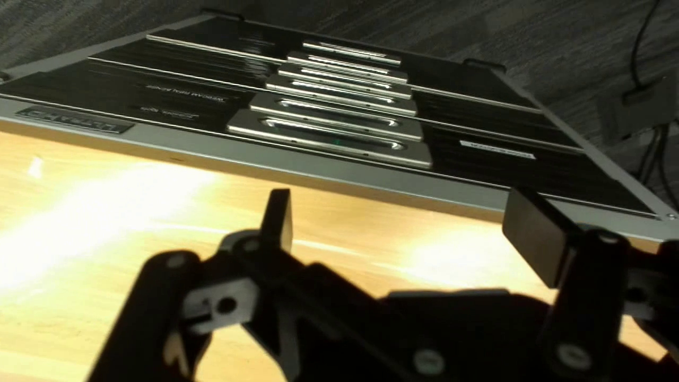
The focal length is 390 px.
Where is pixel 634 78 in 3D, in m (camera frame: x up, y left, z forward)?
(0.328, -0.846, 1.121)

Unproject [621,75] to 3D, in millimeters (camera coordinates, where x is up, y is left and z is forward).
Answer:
(342, -814, 1131)

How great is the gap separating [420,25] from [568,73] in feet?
1.506

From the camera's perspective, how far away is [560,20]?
109.4cm

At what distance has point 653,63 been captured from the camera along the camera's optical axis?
3.632 feet

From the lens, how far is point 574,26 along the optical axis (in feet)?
3.597

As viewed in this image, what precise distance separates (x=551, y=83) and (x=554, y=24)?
163mm

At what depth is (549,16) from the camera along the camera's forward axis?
1.094 m

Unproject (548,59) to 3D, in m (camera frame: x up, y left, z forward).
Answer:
(0.389, -0.608, 1.139)

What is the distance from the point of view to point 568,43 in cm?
111.6

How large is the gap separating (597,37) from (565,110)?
210 mm

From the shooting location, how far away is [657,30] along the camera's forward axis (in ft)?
3.512

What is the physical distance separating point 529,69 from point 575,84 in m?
0.142

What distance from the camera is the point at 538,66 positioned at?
3.769 feet

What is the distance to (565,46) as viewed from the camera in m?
1.120

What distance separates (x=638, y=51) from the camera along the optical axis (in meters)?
1.098
